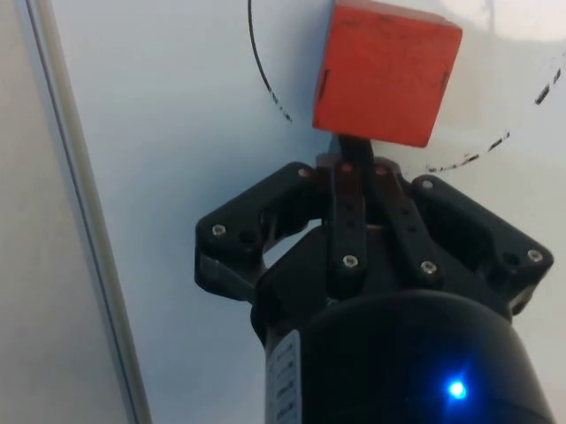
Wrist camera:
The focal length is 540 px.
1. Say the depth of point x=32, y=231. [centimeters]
Roughly 32.8 centimeters from the viewpoint.
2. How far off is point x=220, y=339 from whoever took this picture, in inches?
Roughly 14.0 inches from the viewpoint.
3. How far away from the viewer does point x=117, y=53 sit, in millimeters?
Point x=117, y=53 sits about 273 millimeters away.
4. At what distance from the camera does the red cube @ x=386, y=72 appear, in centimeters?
Roughly 20.4 centimeters from the viewpoint.
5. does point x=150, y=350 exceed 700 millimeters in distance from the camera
No
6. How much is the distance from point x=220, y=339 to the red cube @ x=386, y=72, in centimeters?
21.8 centimeters or so.
